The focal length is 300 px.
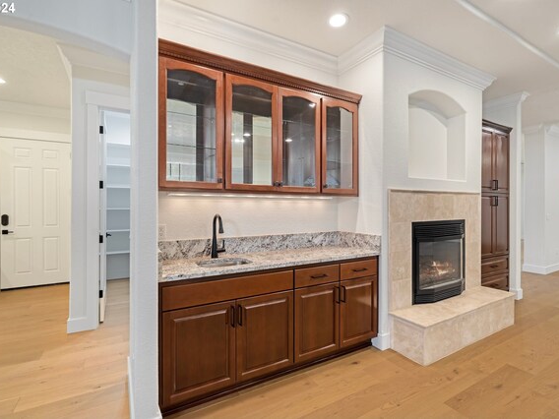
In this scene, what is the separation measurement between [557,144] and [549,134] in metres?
0.48

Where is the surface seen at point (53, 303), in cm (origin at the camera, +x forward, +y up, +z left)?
(425, -131, 315)

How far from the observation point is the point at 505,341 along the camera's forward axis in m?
3.02

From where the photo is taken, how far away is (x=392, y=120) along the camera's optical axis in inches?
116

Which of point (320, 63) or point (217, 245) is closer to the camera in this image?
point (217, 245)

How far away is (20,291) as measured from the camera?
4.80 meters

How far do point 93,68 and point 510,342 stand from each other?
17.6 feet

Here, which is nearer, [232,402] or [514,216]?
[232,402]

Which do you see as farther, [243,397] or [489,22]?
[489,22]

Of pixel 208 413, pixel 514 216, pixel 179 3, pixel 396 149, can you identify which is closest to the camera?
pixel 208 413

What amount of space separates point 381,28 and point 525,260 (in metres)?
6.17

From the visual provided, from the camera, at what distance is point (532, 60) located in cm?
332

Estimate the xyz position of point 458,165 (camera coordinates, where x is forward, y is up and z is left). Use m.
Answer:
(3.65, 0.54, -2.21)

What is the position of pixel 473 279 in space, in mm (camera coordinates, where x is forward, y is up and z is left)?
(3658, -871, -2408)

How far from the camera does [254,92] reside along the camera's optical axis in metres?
2.58

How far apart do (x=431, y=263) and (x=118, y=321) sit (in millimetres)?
3728

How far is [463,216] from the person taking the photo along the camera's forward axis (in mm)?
3551

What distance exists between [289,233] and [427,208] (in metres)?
1.52

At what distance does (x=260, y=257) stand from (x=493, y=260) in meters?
3.48

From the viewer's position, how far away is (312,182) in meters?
2.87

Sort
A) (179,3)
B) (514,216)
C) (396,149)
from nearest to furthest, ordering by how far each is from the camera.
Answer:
(179,3), (396,149), (514,216)

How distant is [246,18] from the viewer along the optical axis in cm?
265

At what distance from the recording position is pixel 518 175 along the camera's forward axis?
14.3 ft
